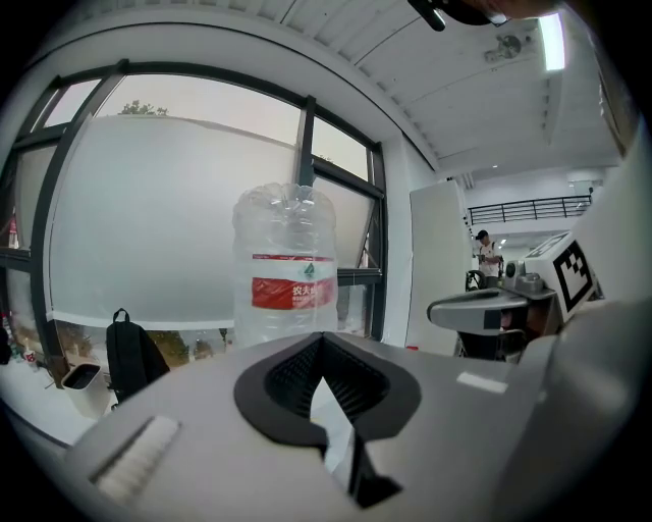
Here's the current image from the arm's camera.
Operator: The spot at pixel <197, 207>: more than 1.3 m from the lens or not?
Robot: No
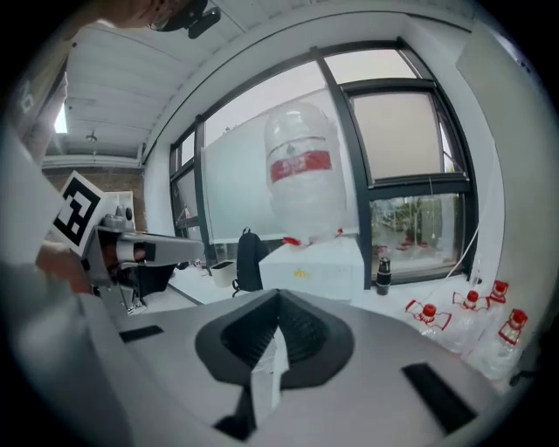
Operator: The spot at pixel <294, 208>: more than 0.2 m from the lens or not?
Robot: Yes
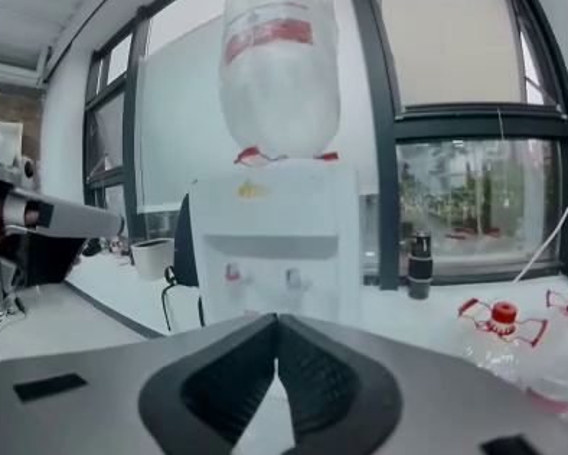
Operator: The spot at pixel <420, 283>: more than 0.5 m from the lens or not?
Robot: Yes
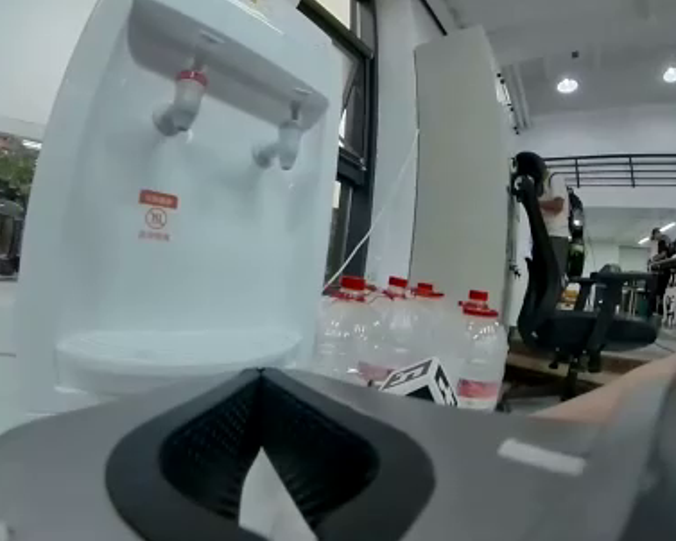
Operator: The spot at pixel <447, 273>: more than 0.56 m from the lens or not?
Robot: Yes
